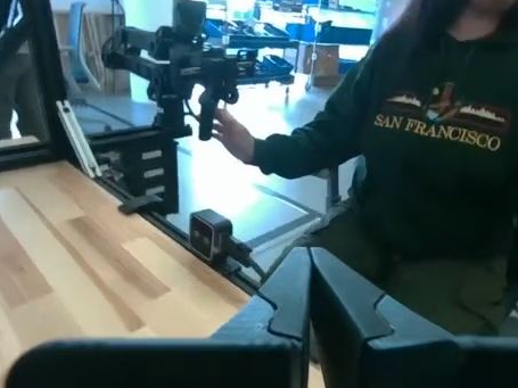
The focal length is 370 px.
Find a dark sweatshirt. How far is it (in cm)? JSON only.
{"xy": [465, 140], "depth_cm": 65.2}
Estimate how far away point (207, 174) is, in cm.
291.6
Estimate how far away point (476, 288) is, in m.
0.720
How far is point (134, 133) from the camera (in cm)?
80.1
